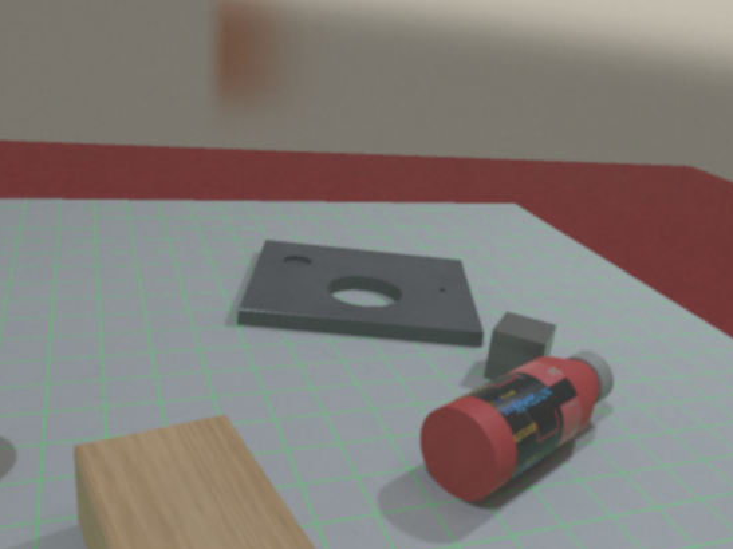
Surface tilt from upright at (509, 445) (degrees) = 30
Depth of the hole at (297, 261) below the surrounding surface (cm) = 0.4
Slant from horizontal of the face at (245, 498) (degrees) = 0
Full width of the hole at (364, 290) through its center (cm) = 5.3
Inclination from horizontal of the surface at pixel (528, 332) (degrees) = 1
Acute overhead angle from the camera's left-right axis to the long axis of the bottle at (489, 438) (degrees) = 45
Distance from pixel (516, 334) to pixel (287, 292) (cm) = 16.1
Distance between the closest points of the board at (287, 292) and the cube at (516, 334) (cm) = 1.3
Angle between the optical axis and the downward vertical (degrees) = 68
